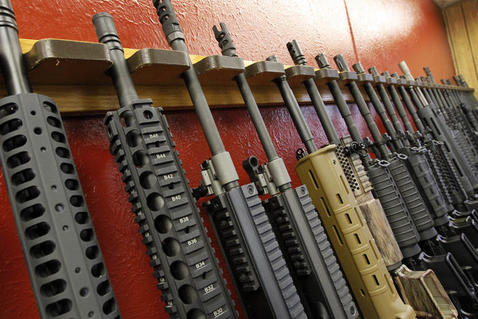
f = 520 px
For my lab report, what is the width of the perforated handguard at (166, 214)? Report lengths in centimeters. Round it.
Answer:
Approximately 6 cm.
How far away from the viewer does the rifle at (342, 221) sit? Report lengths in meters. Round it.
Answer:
0.63 m from the camera.
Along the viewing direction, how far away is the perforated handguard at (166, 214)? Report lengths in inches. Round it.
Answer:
Maybe 19 in.
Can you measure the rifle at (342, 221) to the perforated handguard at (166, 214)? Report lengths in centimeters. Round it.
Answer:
They're about 25 cm apart.
